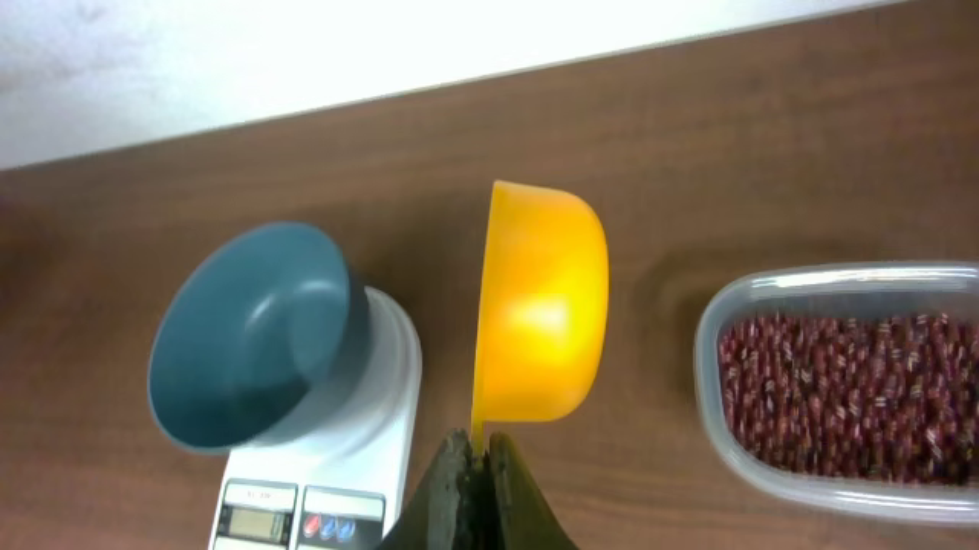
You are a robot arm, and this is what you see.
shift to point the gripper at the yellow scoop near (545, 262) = right by 12mm, up by 31mm
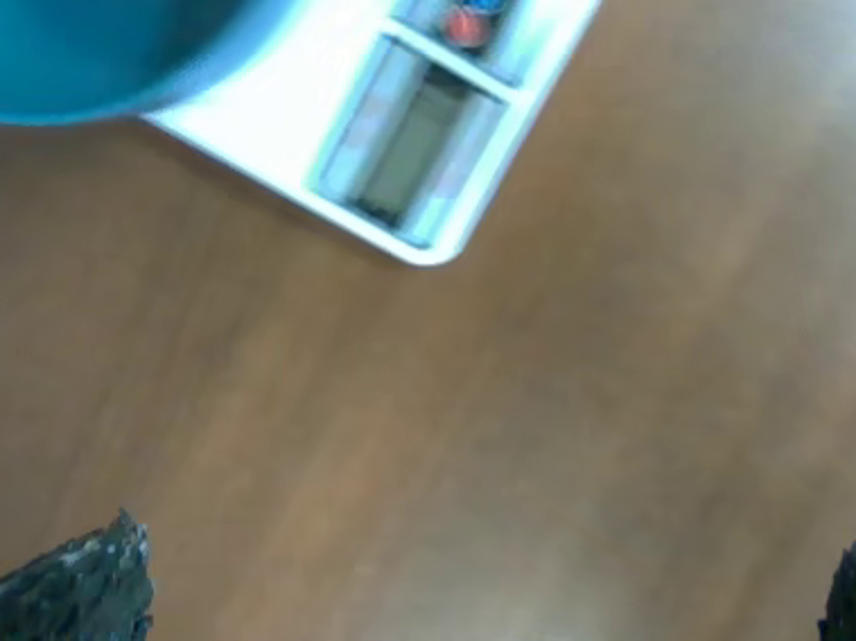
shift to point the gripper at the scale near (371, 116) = left by 50mm, up by 17mm
